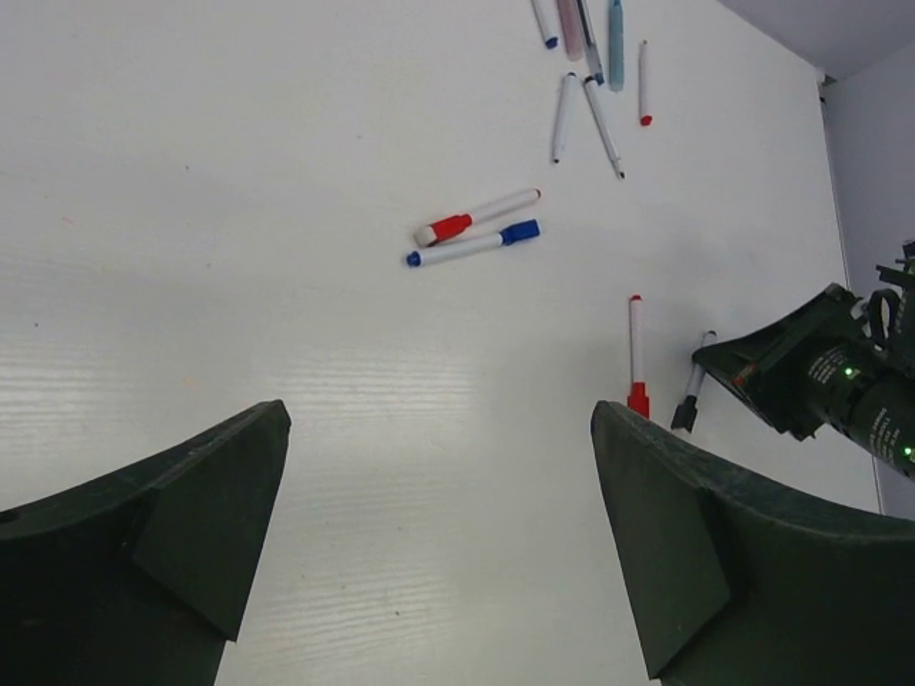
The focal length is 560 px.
* **TCP lateral offset to the white pen near (592, 89):** 11.5 cm to the right
* **the red cap near (639, 389) distance along gripper axis:** 16.3 cm
* **the blue cap near (529, 229) sideways distance from gripper:** 5.4 cm to the right
